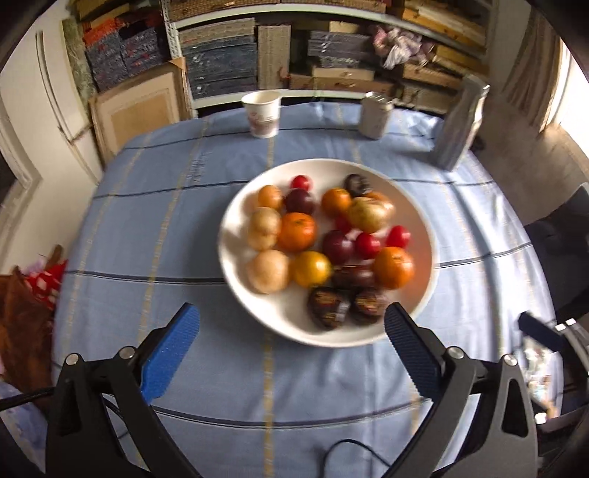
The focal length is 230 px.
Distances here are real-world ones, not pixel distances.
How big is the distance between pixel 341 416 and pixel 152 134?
0.659 m

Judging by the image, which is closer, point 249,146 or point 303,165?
point 303,165

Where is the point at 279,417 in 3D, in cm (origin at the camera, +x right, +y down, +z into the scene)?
(-1.2, 17.4, 17.5)

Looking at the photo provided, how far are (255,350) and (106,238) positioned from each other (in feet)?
0.981

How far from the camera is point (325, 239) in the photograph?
23.9cm

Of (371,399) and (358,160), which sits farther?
(358,160)

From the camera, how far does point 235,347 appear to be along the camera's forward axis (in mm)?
215

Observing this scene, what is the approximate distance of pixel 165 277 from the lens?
0.256 meters

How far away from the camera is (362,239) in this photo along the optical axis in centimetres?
24.5

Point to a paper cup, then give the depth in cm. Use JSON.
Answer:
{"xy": [260, 114], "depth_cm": 36.3}

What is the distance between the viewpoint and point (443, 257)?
0.882 ft

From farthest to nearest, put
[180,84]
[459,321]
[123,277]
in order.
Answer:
1. [180,84]
2. [123,277]
3. [459,321]

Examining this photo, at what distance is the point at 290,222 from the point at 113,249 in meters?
0.277

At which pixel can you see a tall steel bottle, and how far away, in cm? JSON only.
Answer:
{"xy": [460, 124], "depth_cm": 29.0}

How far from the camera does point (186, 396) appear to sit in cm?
18.1

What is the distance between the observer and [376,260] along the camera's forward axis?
0.224m

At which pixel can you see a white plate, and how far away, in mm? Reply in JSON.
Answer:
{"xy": [423, 228], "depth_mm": 255}

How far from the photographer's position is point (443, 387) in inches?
1.96

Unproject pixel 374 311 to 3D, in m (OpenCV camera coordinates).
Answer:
(0.081, 0.067, 0.202)

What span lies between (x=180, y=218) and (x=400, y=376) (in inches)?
13.89
